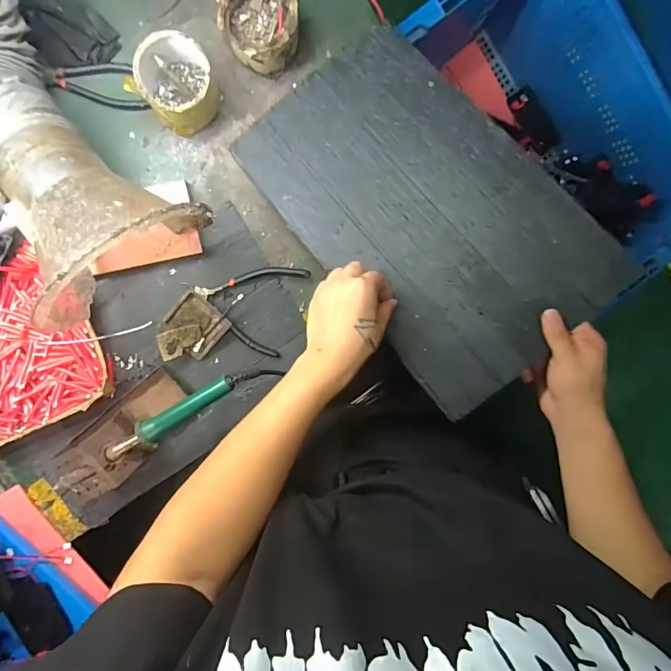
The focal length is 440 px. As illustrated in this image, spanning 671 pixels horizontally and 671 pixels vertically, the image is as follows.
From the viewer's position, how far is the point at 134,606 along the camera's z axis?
0.968ft

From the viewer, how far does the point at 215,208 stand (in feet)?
1.863

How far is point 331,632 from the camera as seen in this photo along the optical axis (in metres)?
0.249

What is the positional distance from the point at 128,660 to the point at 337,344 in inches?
10.87

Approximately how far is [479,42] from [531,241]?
0.727 metres

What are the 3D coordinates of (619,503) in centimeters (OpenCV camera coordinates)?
(26.8, 15.9, 41.5)

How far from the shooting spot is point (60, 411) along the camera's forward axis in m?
0.556

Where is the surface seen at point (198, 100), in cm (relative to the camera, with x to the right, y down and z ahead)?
(-15.3, -26.2, 48.9)

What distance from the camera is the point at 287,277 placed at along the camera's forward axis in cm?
58.9

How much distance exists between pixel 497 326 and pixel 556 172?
1.902 feet

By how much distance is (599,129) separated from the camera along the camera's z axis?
0.879 metres

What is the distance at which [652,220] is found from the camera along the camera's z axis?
839 millimetres

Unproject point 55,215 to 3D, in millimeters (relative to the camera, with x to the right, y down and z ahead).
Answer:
(-268, -115, 420)

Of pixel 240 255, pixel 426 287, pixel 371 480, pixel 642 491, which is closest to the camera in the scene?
pixel 371 480

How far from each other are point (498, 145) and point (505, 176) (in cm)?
3.8

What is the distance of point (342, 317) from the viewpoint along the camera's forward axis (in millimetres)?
435

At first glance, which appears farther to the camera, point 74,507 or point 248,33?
point 74,507

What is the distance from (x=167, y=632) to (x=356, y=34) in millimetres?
637

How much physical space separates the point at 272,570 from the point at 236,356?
33.6 centimetres

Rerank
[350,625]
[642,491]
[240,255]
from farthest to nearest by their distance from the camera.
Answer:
[642,491] > [240,255] > [350,625]

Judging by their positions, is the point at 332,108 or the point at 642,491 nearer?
the point at 332,108

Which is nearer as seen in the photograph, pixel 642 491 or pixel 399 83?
pixel 399 83

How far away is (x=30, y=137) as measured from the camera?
0.431 meters
